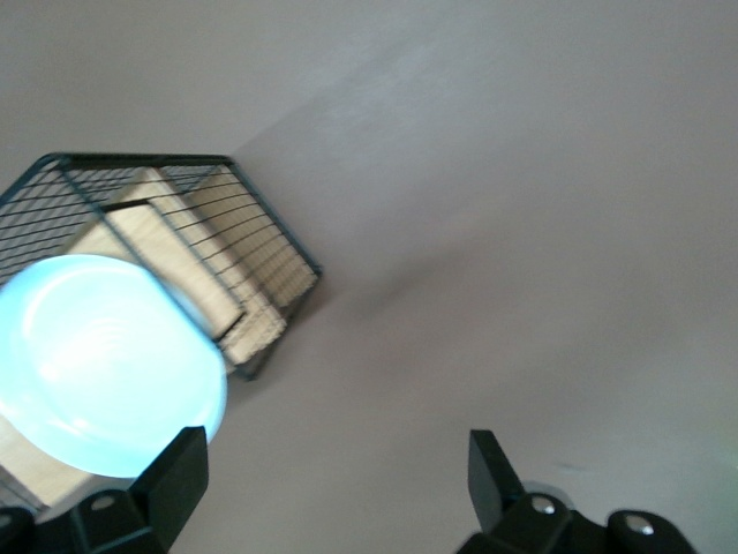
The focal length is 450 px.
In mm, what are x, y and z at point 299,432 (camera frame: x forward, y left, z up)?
(545, 89, -188)

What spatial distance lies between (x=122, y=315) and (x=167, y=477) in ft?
0.80

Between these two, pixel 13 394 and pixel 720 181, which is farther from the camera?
pixel 720 181

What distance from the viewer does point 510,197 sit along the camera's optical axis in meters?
0.46

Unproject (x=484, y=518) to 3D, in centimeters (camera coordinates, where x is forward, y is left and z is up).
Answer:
(12.6, -3.2, -6.8)

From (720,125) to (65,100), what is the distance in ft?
2.15

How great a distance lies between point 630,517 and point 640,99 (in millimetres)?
449

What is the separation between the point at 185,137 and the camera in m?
0.46

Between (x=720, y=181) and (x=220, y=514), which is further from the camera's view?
(x=220, y=514)

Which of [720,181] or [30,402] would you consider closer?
[30,402]

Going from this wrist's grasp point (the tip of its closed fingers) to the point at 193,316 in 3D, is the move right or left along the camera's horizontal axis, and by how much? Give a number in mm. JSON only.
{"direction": "left", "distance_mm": 121}

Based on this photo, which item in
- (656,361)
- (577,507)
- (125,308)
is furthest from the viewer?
(577,507)

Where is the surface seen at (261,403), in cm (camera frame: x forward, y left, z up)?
(53.7, 13.4, -15.0)

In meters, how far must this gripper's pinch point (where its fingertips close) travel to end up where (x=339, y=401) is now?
0.38

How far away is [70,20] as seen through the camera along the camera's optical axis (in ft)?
1.42

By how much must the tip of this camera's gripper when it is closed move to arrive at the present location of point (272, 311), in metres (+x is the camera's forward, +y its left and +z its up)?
(0.172, 0.064, 0.036)

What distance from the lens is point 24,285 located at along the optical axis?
1.044ft

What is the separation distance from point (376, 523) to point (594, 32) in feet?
1.99

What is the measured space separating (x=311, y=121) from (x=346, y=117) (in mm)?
35

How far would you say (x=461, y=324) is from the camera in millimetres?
499

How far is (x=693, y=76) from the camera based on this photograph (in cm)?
42.0

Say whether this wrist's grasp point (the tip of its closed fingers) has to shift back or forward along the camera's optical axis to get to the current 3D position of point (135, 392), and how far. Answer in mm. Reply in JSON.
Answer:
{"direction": "forward", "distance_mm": 176}

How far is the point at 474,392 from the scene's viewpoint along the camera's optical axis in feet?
1.71

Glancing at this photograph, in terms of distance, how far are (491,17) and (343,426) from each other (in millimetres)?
465

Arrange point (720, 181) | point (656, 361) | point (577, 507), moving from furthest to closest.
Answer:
1. point (577, 507)
2. point (656, 361)
3. point (720, 181)

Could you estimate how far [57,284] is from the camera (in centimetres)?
32.1

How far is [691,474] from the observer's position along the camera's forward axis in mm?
536
